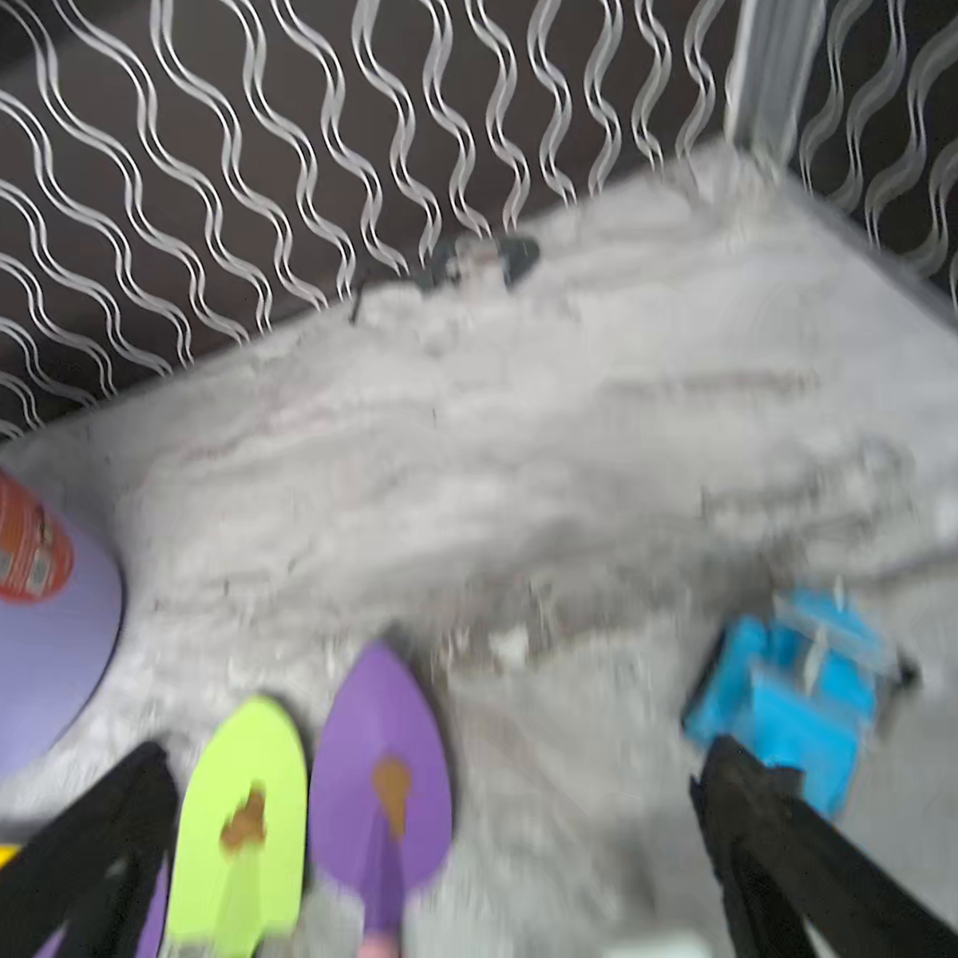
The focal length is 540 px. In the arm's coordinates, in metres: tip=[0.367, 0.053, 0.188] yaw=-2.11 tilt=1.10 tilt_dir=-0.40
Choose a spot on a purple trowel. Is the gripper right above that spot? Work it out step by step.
Purple trowel: pixel (384, 763)
Going straight down, the gripper lands at: (547, 837)
Offset right in the picture ~ -0.075 m
Offset up in the picture ~ 0.028 m
Picture right, in the arm's axes = (cos(yaw), sin(yaw)) = (cos(-2.11), sin(-2.11)) = (-0.513, -0.858)
Picture up, in the arm's axes = (-sin(yaw), cos(yaw)) = (0.858, -0.513)
Move = offset right * picture right + offset up * picture up = -0.075 * (-0.513, -0.858) + 0.028 * (0.858, -0.513) = (0.062, 0.050) m
Target = tip + move = (0.367, 0.053) + (0.062, 0.050) = (0.429, 0.103) m
Length of the move = sqrt(0.062**2 + 0.050**2) = 0.080 m
Lined up (within 0.02 m)? 0.080 >= 0.02, so no
